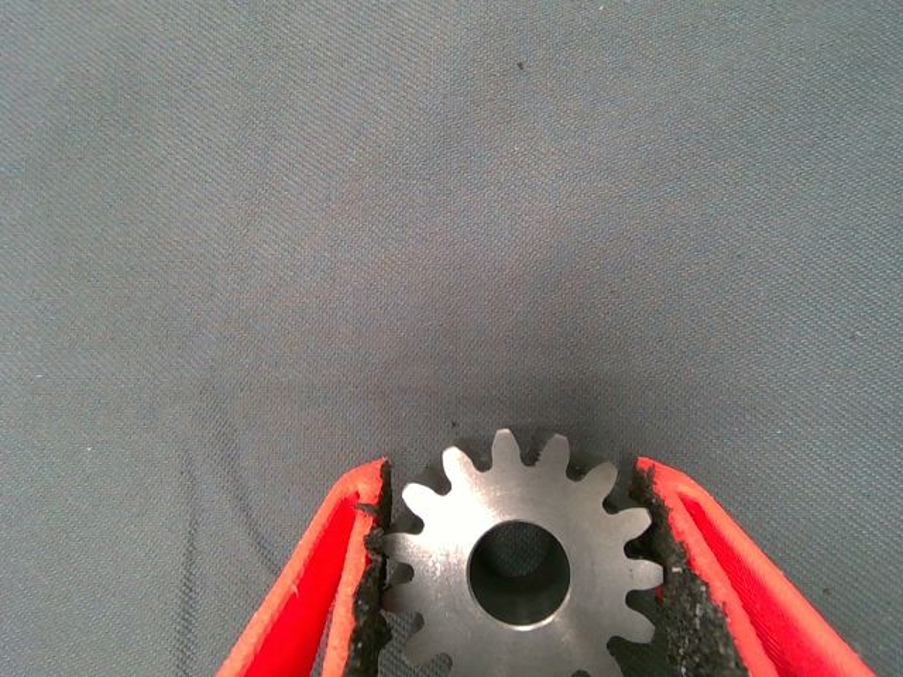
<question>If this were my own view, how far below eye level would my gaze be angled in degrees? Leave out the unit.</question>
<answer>83</answer>
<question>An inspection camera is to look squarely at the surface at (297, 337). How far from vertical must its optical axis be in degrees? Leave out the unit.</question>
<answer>0</answer>
